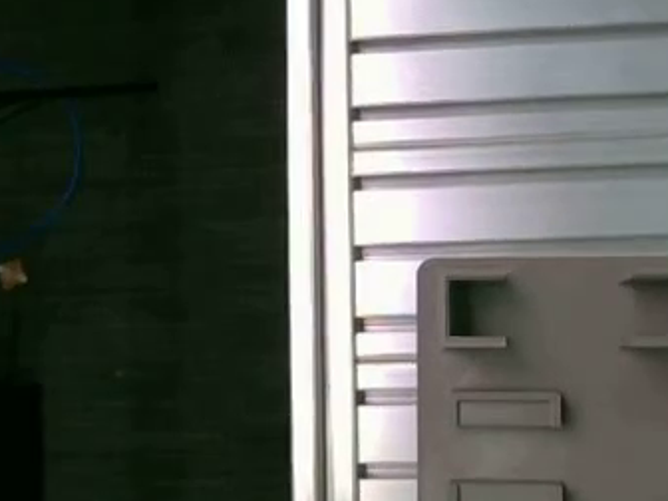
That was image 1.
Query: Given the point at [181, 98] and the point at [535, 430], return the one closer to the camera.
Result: the point at [535, 430]
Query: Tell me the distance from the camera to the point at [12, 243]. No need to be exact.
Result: 1.5 m
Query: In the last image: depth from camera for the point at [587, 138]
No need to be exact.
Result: 0.4 m
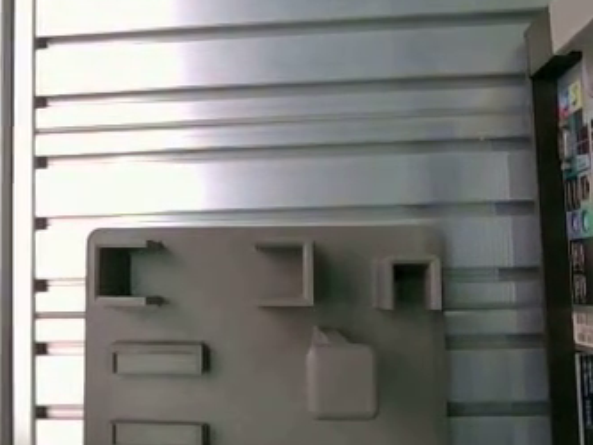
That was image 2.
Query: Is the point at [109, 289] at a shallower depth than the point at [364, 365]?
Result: no
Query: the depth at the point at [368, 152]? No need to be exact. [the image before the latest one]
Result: 0.5 m
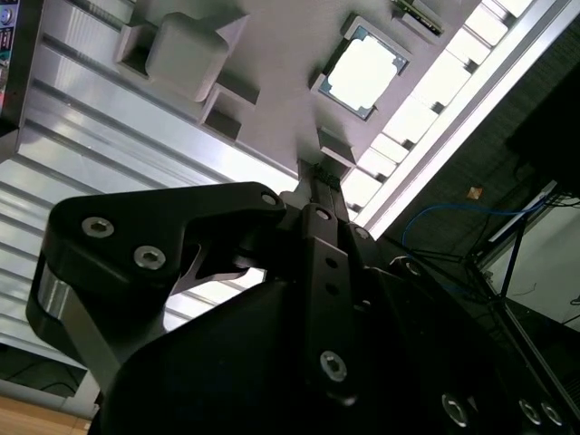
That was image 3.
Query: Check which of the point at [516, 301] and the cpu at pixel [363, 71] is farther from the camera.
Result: the point at [516, 301]
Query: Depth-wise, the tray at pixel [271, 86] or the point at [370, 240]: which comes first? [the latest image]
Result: the point at [370, 240]
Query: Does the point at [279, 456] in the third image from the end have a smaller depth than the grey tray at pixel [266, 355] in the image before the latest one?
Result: no
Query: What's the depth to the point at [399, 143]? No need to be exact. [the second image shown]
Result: 0.4 m
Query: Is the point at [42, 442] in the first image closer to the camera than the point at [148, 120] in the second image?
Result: no
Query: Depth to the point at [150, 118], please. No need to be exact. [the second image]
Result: 0.5 m
